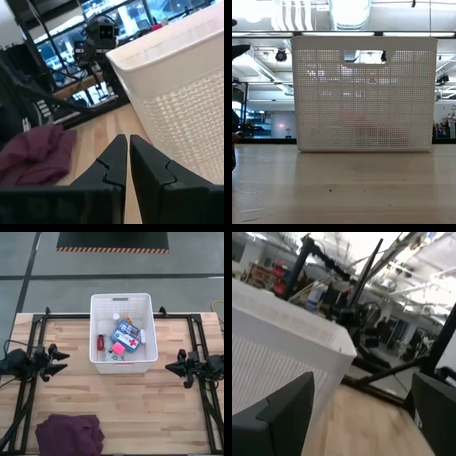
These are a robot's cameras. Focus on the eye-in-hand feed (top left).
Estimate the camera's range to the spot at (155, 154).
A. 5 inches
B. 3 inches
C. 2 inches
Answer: B
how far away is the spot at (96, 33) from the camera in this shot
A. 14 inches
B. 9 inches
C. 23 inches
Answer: C
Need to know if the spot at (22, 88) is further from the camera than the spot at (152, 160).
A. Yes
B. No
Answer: A
